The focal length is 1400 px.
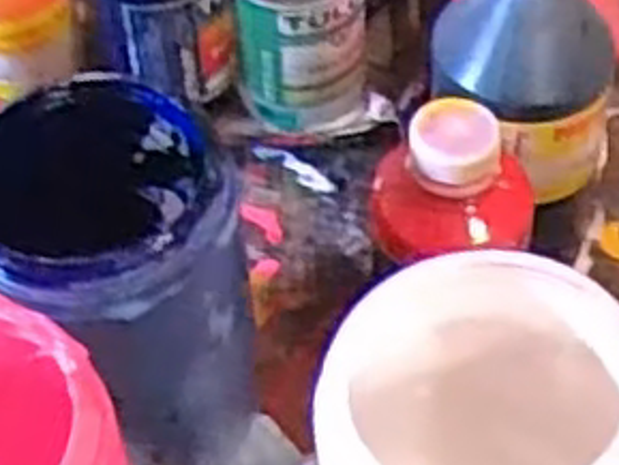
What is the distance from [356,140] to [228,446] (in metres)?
0.183

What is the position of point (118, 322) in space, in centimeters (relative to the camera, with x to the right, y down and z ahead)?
(-6.0, 2.8, 44.8)

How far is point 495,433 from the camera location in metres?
0.490

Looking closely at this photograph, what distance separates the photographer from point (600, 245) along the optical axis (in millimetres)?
624

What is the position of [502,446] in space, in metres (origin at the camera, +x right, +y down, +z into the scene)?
(0.068, 0.075, 0.494)

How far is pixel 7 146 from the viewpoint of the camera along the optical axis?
48.4 centimetres

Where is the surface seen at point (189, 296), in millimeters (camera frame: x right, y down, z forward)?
(-39, 21, 462)

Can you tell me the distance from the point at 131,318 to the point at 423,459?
11.4 centimetres

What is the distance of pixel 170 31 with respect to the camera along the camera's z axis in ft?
2.046

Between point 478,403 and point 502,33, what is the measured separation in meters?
0.140

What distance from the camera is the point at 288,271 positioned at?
0.624 meters

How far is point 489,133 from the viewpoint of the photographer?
0.491 metres

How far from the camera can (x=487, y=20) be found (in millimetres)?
521

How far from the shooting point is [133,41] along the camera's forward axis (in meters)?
0.621

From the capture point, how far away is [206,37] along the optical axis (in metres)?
0.639
